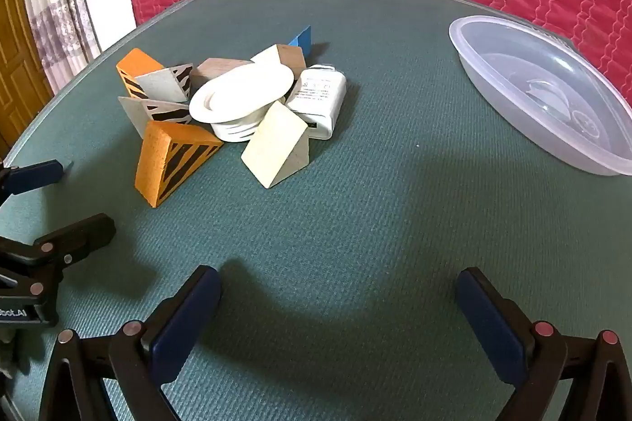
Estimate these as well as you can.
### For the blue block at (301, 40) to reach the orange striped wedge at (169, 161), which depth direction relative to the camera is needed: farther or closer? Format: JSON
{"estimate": "closer"}

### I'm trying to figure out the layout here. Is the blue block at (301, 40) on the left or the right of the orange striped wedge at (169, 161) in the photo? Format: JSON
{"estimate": "right"}

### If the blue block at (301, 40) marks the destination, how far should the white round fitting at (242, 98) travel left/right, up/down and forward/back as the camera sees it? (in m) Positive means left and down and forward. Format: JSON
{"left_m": -0.026, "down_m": -0.066, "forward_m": 0.051}

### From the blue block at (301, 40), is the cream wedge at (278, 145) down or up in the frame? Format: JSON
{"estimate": "down"}

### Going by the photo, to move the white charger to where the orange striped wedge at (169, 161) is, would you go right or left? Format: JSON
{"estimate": "left"}

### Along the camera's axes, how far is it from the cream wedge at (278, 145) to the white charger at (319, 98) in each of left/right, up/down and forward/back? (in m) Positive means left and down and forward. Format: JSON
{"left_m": -0.019, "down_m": -0.030, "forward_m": 0.015}

